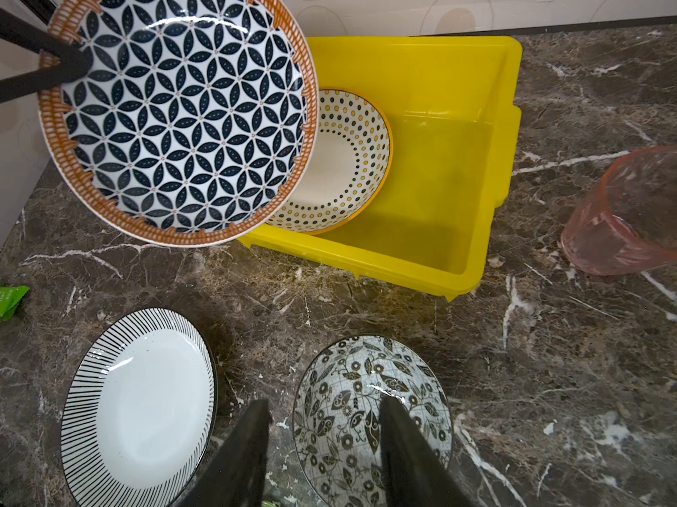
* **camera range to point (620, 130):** 0.33 metres.
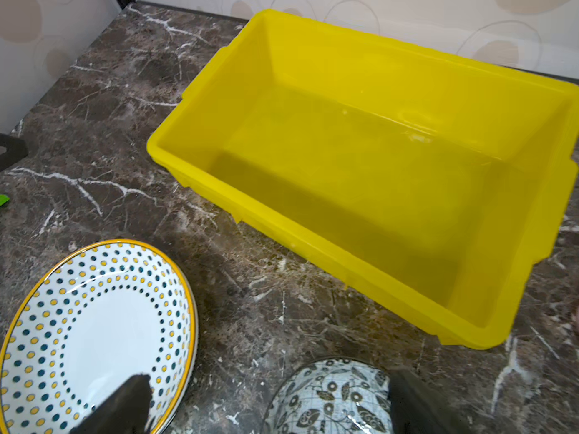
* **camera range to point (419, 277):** 0.31 metres.
